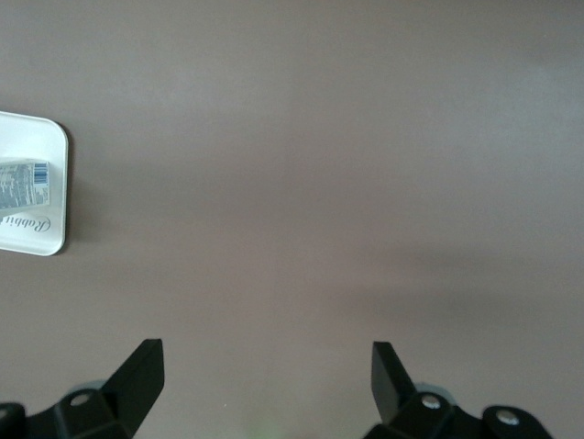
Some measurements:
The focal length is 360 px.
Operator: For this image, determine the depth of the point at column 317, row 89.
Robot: 0.532 meters.
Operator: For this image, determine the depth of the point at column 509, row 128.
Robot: 0.533 meters.
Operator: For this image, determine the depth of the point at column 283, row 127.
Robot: 0.544 meters.
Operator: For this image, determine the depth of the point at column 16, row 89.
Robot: 0.547 meters.
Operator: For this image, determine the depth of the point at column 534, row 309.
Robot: 0.585 meters.
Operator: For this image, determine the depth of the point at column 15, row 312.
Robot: 0.618 meters.
